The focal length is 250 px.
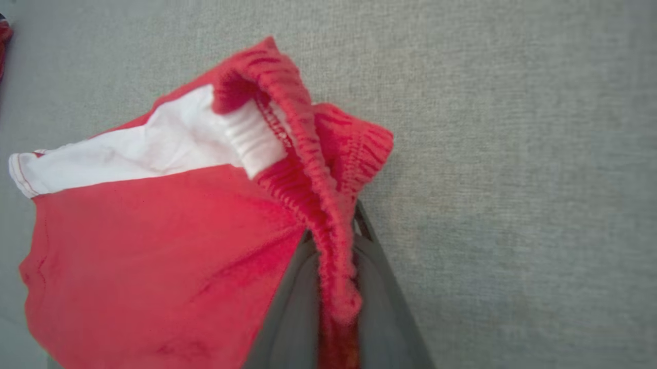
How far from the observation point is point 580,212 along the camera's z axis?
9.7cm

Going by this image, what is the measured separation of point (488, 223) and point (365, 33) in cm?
11.0

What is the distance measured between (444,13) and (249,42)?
110mm

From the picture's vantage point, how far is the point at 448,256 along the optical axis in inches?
4.34

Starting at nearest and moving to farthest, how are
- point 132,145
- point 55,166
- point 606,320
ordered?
point 606,320 → point 132,145 → point 55,166

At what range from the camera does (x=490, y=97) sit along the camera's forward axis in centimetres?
11.1

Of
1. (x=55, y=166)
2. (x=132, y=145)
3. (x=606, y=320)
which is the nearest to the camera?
(x=606, y=320)

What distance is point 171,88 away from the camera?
172 millimetres

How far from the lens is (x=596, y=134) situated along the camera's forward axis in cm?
9.8

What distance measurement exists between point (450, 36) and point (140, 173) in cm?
19.8

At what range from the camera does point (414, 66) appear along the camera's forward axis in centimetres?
12.2

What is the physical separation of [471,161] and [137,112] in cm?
21.7

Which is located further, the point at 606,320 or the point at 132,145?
the point at 132,145

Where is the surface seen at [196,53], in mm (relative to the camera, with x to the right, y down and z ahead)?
(-89, -88, 168)

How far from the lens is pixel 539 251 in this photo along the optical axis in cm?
10.1

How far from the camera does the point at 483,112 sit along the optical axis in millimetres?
111

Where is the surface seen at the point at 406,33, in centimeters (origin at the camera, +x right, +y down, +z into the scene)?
(3.9, -7.6, 12.5)

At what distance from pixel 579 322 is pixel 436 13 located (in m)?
0.149

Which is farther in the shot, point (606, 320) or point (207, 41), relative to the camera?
point (207, 41)

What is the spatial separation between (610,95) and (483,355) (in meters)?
0.120

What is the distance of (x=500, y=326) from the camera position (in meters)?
0.103

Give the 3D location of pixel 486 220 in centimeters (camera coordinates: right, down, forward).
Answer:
(6.7, 1.6, 10.7)

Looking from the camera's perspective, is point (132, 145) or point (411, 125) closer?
point (411, 125)
